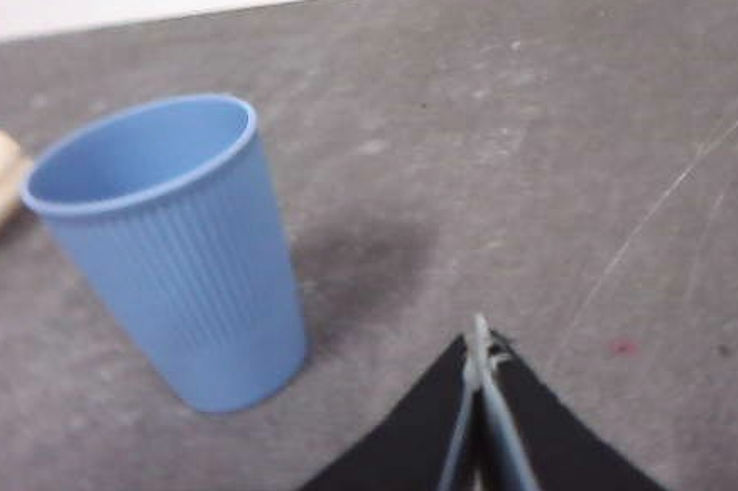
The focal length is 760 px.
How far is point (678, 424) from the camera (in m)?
0.26
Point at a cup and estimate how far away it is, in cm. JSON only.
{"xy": [178, 247], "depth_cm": 25.4}
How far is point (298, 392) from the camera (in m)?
0.31
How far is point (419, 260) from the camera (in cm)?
36.6
